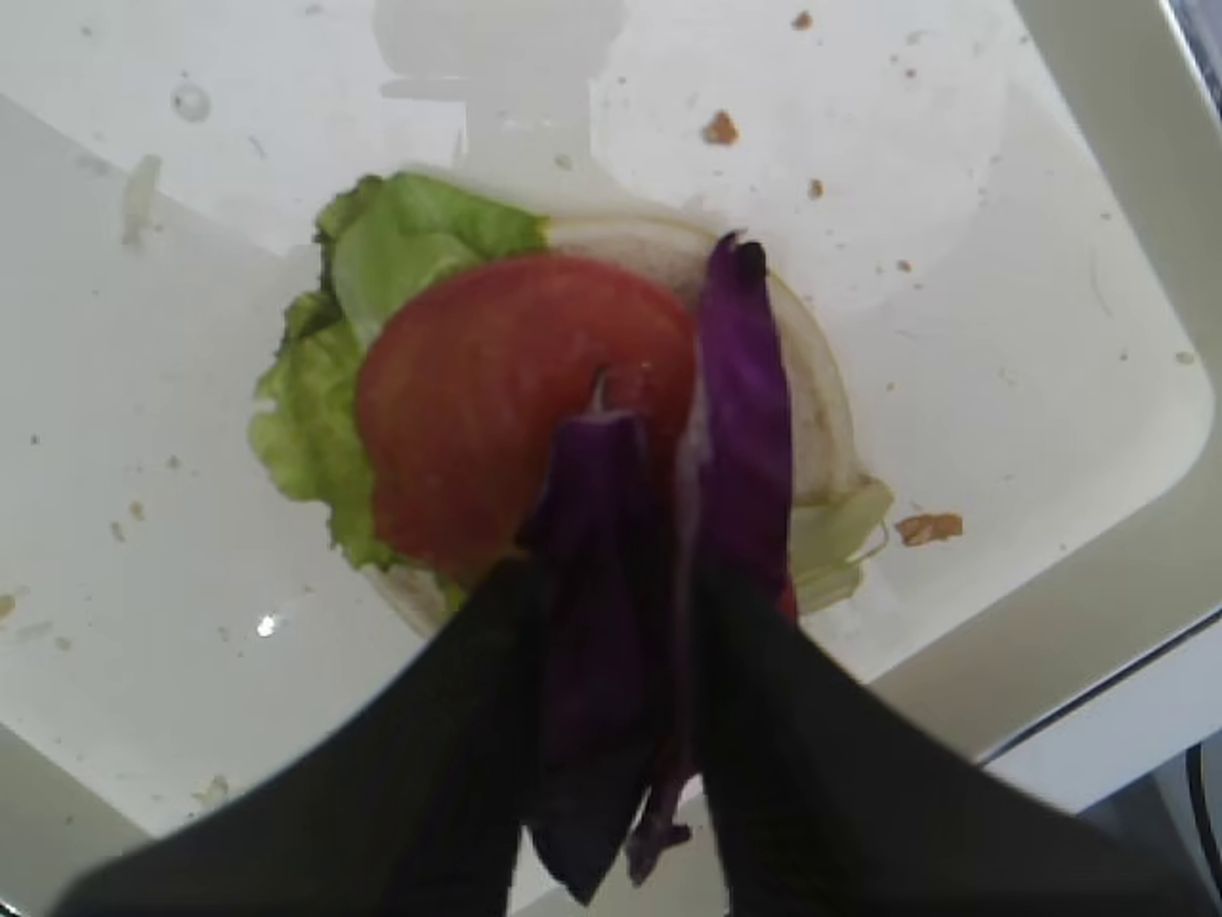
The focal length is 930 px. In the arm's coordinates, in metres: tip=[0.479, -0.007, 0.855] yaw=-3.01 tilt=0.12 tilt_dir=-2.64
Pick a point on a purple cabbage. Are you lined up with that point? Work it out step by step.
Purple cabbage: pixel (661, 554)
Going straight down, the gripper lands at: (614, 602)
Offset right in the image: about 0.007 m
Offset up in the image: about 0.005 m
Image right, in the arm's axes = (cos(yaw), sin(yaw)) = (cos(-3.01), sin(-3.01)) = (-0.991, -0.131)
Image up, in the arm's axes = (-sin(yaw), cos(yaw)) = (0.131, -0.991)
Move = offset right * image right + offset up * image up = 0.007 * (-0.991, -0.131) + 0.005 * (0.131, -0.991) = (-0.006, -0.006) m
Target = tip + move = (0.479, -0.007) + (-0.006, -0.006) = (0.473, -0.013) m
Distance to move = sqrt((-0.006)^2 + (-0.006)^2) = 0.008 m
Lined up (within 0.02 m)? 0.008 < 0.02, so yes
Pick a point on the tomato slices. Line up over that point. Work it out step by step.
Tomato slices: pixel (506, 409)
Going straight down, the gripper lands at: (614, 602)
Offset right in the image: about -0.014 m
Offset up in the image: about 0.023 m
Image right, in the arm's axes = (cos(yaw), sin(yaw)) = (cos(-3.01), sin(-3.01)) = (-0.991, -0.131)
Image up, in the arm's axes = (-sin(yaw), cos(yaw)) = (0.131, -0.991)
Move = offset right * image right + offset up * image up = -0.014 * (-0.991, -0.131) + 0.023 * (0.131, -0.991) = (0.017, -0.021) m
Target = tip + move = (0.479, -0.007) + (0.017, -0.021) = (0.496, -0.028) m
Distance to move = sqrt(0.017^2 + (-0.021)^2) = 0.027 m
Lined up already (within 0.02 m)? 0.027 >= 0.02, so no
